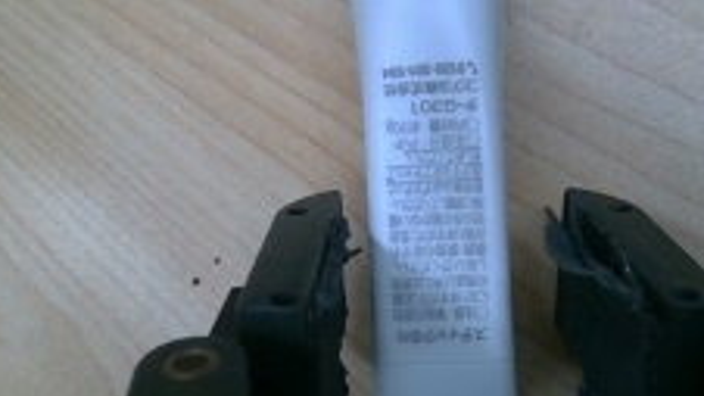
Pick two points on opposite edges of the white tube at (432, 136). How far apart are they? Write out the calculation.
Physical size ≈ 1.9 cm
Endpoints: (365, 138), (502, 135)
Apparent size = sqrt((502 - 365)^2 + (138 - 135)^2) = 137 px
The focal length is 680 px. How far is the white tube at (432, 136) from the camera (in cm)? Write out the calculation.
Depth = focal length * physical size / apparent size = 680 * 1.9 / 137 = 9.4 cm
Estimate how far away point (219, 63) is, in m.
0.12
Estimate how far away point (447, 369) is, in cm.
9.1
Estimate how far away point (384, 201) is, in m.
0.09
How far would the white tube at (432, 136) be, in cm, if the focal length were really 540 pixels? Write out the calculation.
Depth = focal length * physical size / apparent size = 540 * 1.9 / 137 = 7.5 cm
